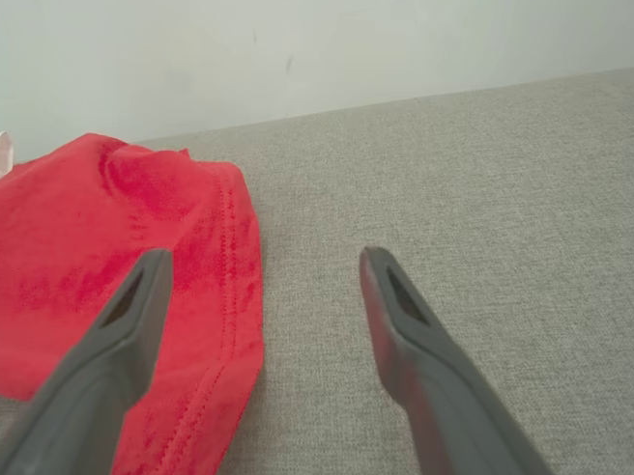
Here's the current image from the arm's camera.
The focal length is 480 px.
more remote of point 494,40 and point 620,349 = Point 494,40.
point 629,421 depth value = 15.6cm.
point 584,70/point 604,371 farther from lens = Point 584,70.
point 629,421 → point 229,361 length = 13.2cm.
